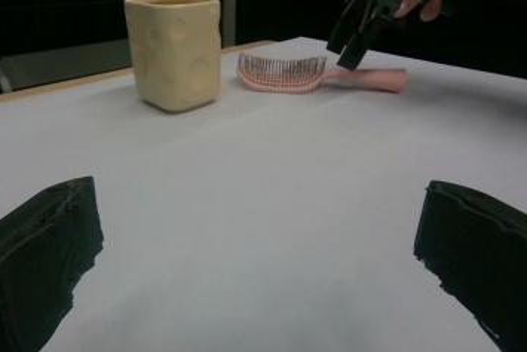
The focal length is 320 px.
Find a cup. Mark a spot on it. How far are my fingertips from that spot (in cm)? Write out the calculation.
Where the fingertips would meet: at (254, 199), depth ~ 11.4 cm
Cup: at (171, 25), depth ~ 30.9 cm
Forward = object depth - fingertip depth = 30.9 - 11.4 = 19.5 cm
Right of the fingertips ~ -6.3 cm
Down from the fingertips ~ -15.4 cm
Total distance = sqrt(forward**2 + right**2 + down**2) = sqrt(19.5**2 + (-6.3)**2 + (-15.4)**2) = 25.6 cm
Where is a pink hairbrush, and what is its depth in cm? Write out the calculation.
Location: (276, 76)
Edges: (238, 72), (405, 78)
Apparent span = sqrt((405 - 238)**2 + (78 - 72)**2) = 167 px
Real span ~ 22.1 cm
Depth = focal length * real span / apparent span = 320 * 22.1 / 167 = 42.3 cm
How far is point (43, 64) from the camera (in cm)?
155.5
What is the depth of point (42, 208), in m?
0.071
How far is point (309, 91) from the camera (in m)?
0.434
